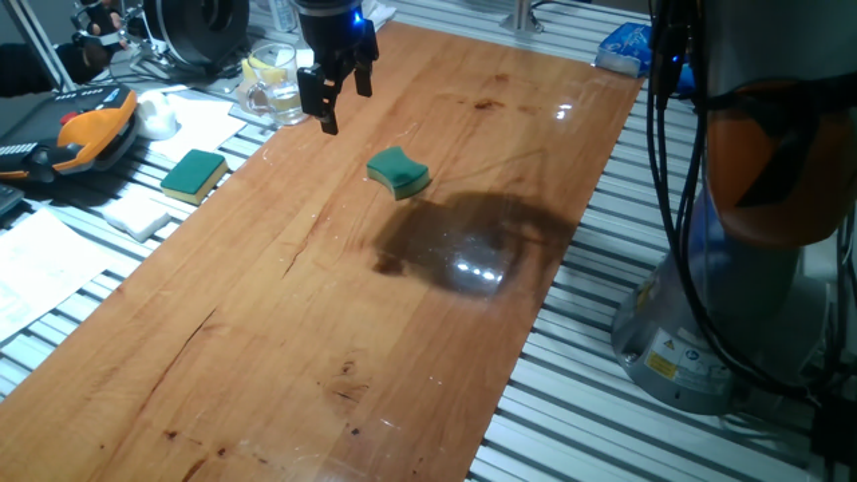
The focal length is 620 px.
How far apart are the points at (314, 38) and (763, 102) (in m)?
0.483
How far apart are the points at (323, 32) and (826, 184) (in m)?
0.527
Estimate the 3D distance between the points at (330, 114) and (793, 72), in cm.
51.6
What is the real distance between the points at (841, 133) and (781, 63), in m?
0.069
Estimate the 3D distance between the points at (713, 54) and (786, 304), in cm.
30.7
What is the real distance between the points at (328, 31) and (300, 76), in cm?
6.3
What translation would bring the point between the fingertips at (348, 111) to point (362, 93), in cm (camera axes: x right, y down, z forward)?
1.6, -3.1, 2.4
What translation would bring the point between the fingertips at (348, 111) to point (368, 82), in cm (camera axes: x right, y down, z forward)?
2.7, -4.1, 0.4
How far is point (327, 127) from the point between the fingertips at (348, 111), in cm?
5.9
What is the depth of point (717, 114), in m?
0.496
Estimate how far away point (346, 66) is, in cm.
76.2
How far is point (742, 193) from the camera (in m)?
0.498
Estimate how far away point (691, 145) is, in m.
0.544
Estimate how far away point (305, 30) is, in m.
0.723
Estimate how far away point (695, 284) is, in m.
0.667
